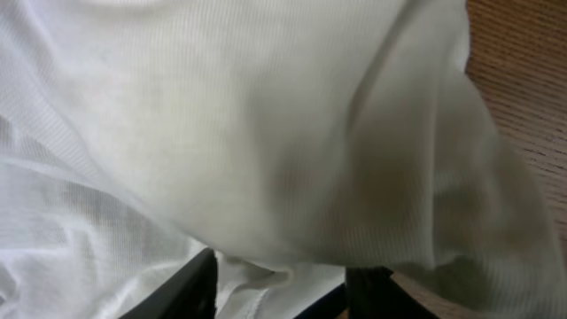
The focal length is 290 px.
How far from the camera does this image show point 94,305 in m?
0.117

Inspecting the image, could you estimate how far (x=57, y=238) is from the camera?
0.112 metres

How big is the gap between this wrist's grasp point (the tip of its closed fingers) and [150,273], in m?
0.059

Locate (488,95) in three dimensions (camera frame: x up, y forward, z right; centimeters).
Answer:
(2.7, 11.8, 8.5)

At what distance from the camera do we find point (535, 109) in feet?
0.394

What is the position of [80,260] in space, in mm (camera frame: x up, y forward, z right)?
(-40, 114, -81)

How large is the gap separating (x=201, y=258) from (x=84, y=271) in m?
0.066

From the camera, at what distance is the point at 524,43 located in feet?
0.372

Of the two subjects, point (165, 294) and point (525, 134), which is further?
point (525, 134)

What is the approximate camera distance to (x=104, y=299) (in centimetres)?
11.7

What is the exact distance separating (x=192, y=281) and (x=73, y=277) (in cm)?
7.8

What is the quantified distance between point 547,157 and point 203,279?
150 millimetres

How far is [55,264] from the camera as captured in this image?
0.114 m

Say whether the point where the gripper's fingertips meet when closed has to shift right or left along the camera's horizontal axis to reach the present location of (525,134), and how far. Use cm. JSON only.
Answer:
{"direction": "right", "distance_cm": 10.5}

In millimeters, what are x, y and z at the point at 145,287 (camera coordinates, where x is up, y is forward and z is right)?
(-52, 116, -56)

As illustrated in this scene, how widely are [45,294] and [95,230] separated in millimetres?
36

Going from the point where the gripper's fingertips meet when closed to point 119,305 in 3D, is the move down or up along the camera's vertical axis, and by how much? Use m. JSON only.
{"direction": "down", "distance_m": 0.026}

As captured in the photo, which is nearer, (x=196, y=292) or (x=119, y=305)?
(x=196, y=292)

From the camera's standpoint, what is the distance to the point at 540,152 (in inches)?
4.92

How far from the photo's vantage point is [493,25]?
111 mm

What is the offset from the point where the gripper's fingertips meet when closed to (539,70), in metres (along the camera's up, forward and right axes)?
(0.070, 0.021, 0.105)

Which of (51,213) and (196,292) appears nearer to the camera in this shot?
(196,292)

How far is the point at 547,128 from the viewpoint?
0.400 feet

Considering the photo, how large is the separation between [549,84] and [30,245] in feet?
0.721

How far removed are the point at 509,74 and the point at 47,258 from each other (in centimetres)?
20.2
